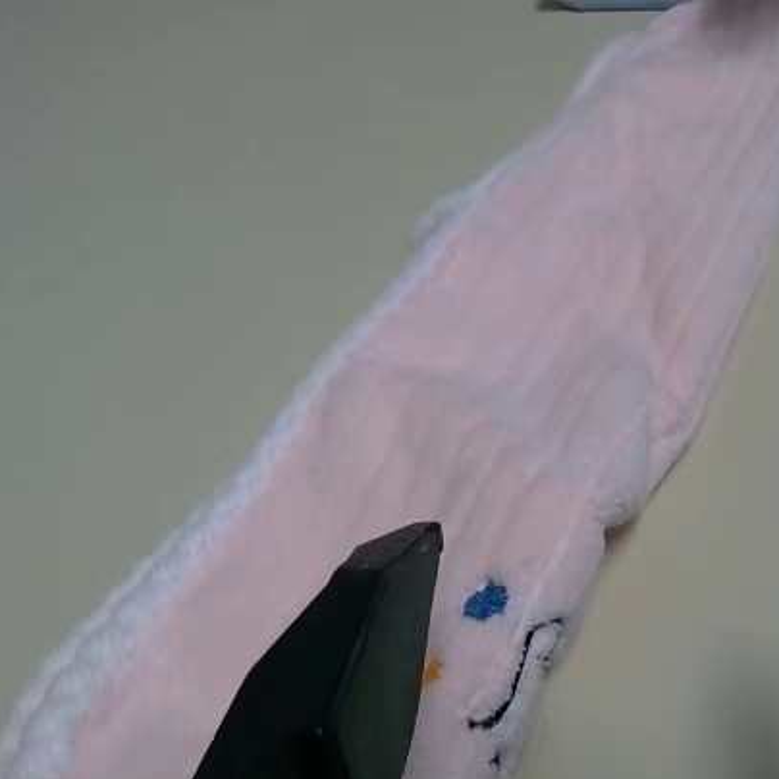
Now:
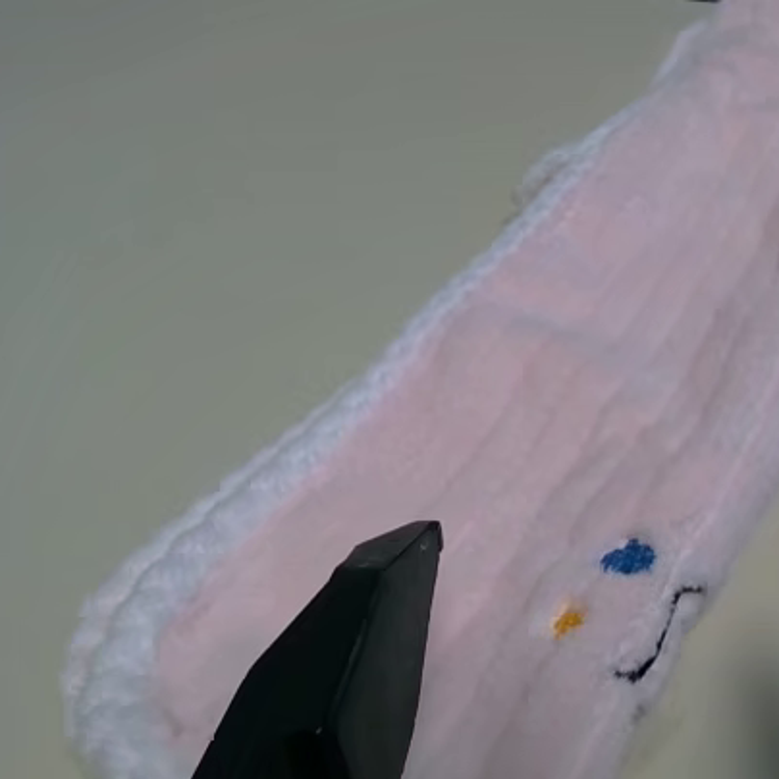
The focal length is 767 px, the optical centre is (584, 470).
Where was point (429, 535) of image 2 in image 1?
on the gripper
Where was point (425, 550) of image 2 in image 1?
on the gripper
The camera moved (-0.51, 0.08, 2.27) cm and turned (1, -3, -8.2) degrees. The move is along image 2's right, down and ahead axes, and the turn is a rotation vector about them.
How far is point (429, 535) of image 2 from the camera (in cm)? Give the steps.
Same point in image 1: it moves with the camera, so can't triangulate
Depth ≈ 11.6 cm
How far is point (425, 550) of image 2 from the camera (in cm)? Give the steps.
Same point in image 1: it moves with the camera, so can't triangulate
Depth ≈ 11.4 cm
